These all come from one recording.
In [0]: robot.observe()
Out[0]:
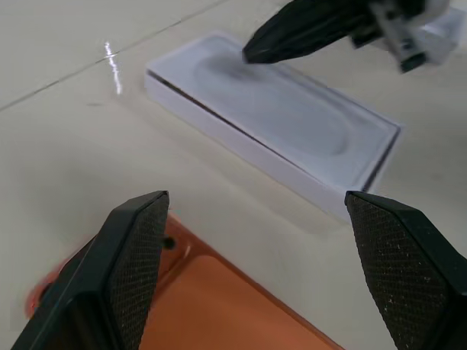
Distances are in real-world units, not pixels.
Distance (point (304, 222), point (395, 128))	10.0 cm.
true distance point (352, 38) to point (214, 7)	18.5 cm.
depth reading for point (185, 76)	21.0 cm.
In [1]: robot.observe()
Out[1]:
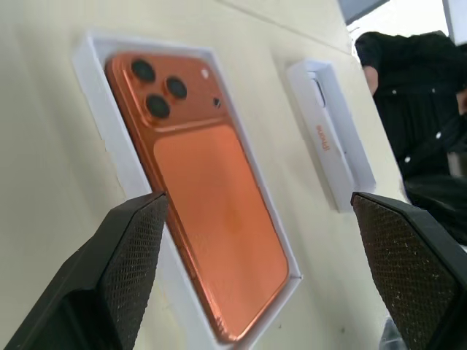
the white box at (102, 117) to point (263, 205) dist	11.1 cm.
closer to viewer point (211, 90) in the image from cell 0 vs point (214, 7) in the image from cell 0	Point (211, 90) in the image from cell 0.
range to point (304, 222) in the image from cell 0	17.7 cm.
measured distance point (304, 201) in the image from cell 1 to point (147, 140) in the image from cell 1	18.5 cm.
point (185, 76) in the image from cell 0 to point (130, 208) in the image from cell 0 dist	15.2 cm.
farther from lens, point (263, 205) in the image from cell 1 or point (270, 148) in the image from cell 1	Point (270, 148) in the image from cell 1.
